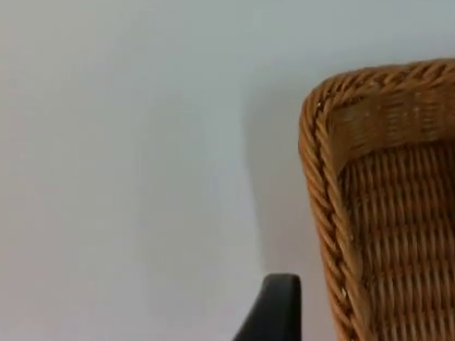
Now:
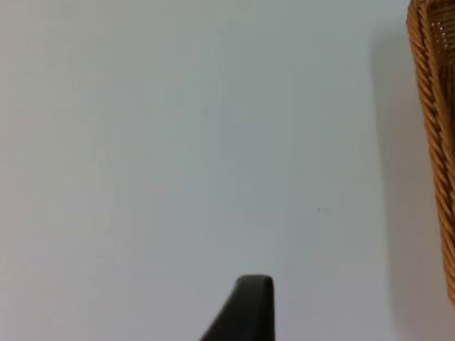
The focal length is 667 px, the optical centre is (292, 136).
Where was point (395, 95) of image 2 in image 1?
[285, 215]
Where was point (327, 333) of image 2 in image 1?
out of view
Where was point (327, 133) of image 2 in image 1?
[198, 299]
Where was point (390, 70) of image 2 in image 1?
[274, 169]
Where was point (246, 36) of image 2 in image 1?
[59, 126]
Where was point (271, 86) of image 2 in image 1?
[108, 221]
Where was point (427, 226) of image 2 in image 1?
out of view
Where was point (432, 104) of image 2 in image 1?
[347, 316]
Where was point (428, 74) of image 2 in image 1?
[337, 258]
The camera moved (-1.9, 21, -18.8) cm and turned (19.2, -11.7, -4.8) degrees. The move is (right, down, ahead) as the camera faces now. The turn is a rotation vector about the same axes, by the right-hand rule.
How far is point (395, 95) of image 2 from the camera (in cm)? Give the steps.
Same point in image 1: (285, 215)
Lens distortion: small
With the camera's turn undone = (285, 215) rotated by (-19.2, 11.7, 4.8) degrees = (413, 470)
Disparity in y = 470 − 95 = 375 px
Pixels from centre = 470 − 136 = 334 px
Depth = (focal length × move down − pixels from centre × move ahead) / disparity = (667 × 21 − 334 × (-18.8)) / 375 = (14007 − (-6279.2)) / 375 = 20286.2 / 375 = 54.1 cm
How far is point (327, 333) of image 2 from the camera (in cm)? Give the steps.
Same point in image 1: out of view, so can't triangulate
Estimated depth ≈ 41.2 cm
